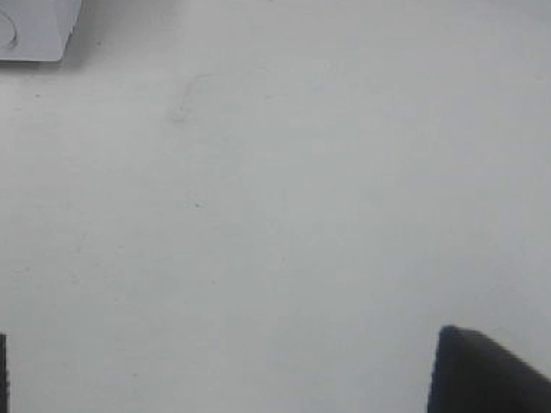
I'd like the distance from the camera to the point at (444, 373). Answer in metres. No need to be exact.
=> 0.12 meters
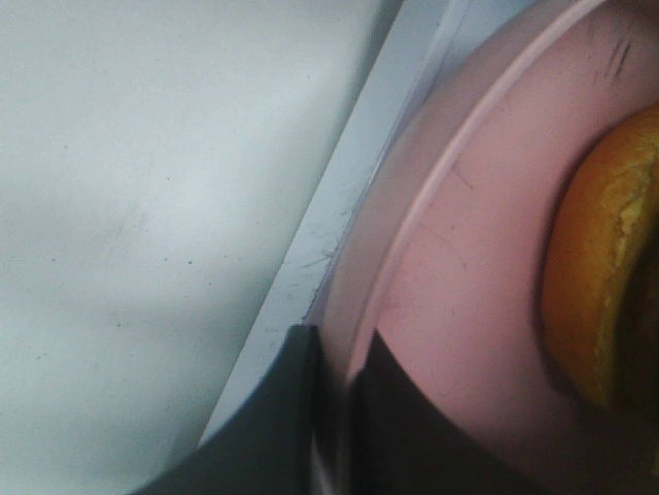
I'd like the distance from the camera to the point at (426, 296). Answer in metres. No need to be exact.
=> 0.12 meters
